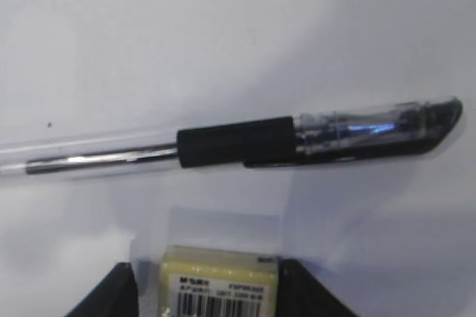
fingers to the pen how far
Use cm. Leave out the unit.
4.2
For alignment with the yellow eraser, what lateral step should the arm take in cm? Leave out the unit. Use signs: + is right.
+0.4
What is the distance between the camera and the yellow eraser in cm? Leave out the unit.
10.7
